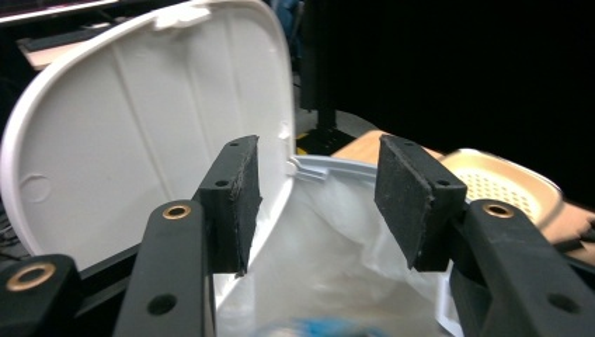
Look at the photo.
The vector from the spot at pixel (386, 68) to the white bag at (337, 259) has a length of 1269 millimeters.
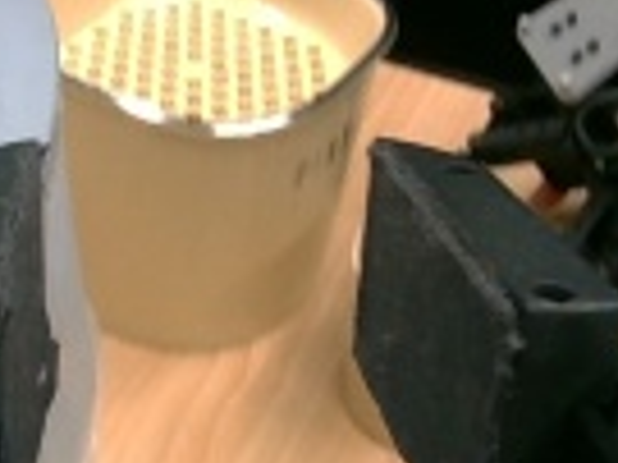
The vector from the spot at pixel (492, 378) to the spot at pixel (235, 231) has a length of 314 millimeters.
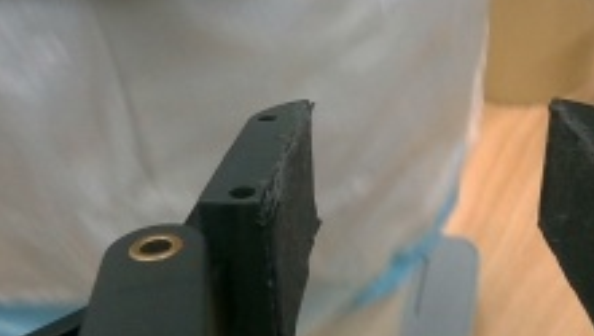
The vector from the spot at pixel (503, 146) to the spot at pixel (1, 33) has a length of 346 millimeters.
